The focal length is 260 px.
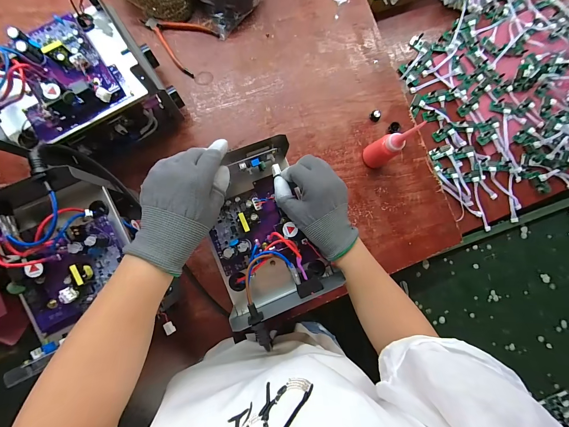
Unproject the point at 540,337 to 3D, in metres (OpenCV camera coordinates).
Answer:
(0.645, 0.313, 0.662)

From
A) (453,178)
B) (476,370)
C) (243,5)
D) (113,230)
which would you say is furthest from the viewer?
(453,178)

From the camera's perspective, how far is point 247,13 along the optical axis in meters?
0.538

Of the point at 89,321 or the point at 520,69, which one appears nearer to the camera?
the point at 89,321

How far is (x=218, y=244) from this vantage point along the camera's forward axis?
0.366 metres

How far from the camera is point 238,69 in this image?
20.92 inches

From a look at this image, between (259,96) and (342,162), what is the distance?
0.215m

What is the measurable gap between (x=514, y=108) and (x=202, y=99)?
75.2 centimetres

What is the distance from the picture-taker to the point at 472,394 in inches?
7.70

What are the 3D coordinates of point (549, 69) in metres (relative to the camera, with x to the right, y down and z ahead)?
(0.671, -0.364, 0.665)

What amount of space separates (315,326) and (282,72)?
1.697 ft

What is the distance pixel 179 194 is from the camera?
0.264m

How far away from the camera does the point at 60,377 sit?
232 mm

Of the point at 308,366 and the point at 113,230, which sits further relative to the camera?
the point at 113,230

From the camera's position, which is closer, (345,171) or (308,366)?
(308,366)

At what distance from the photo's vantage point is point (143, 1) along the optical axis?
1.577 ft

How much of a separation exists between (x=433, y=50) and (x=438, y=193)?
38.6cm

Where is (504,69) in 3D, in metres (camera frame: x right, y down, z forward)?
(0.556, -0.364, 0.662)

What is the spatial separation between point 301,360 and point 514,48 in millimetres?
886

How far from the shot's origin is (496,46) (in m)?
0.665

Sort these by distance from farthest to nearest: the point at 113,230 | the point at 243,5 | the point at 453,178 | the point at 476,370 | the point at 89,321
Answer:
the point at 453,178
the point at 243,5
the point at 113,230
the point at 89,321
the point at 476,370

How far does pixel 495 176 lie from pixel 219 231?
683 millimetres

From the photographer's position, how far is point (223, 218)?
1.204 feet
